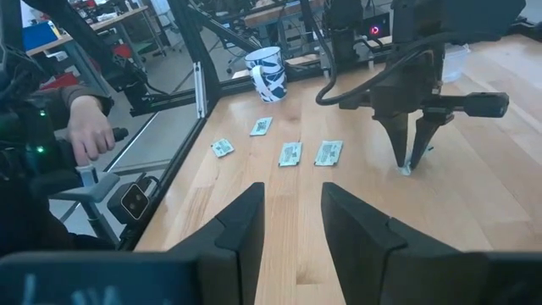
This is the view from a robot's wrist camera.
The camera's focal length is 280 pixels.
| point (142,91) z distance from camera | 32in |
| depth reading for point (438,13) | 10in |
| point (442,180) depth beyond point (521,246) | 3in |
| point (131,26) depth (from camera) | 168in |
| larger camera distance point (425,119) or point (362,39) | point (362,39) |
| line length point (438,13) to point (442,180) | 7in |
